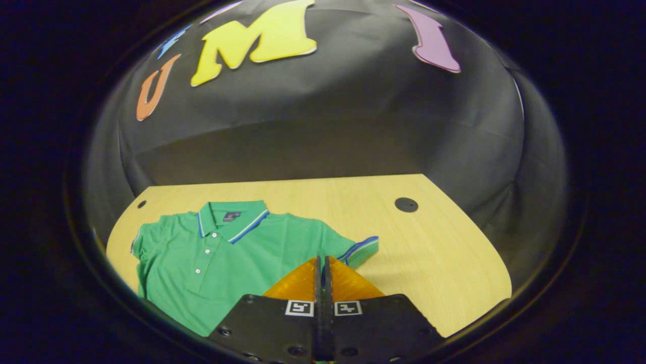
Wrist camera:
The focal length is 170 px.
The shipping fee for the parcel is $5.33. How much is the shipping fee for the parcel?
It is $5.33.
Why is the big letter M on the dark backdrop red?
The big letter M is actually yellow, not red.
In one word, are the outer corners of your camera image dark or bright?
Dark
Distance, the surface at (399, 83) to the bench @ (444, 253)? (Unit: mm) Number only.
381
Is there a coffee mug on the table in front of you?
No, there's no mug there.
